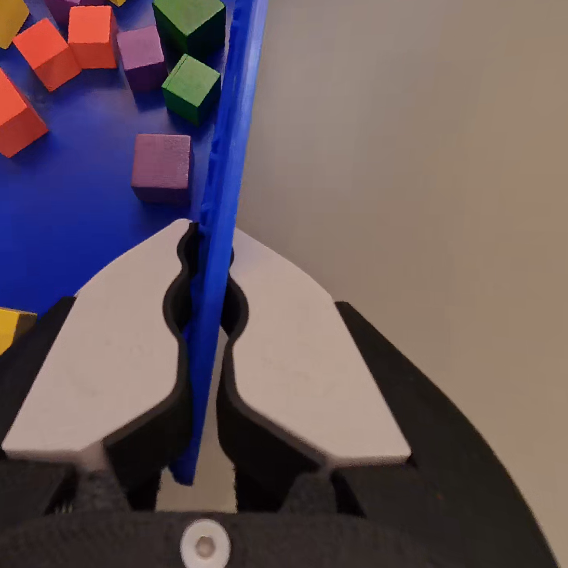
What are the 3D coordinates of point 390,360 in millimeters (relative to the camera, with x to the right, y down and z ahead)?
(19, 14, 87)

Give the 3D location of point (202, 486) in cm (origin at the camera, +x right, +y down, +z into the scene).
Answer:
(-3.8, 8.9, 18.9)

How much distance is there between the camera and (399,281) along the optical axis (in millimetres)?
213

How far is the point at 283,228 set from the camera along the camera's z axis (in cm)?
20.6

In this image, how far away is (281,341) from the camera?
8.7 cm

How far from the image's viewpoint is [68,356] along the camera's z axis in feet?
0.25

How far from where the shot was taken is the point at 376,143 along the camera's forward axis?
0.22 m

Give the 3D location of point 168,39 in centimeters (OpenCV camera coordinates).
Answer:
(-5.7, -12.1, 19.1)

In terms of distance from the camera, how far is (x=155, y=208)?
19.1 cm

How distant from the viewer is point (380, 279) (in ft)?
0.69

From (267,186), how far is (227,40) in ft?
0.26

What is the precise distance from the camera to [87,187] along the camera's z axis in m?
0.19

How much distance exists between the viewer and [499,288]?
0.22 m
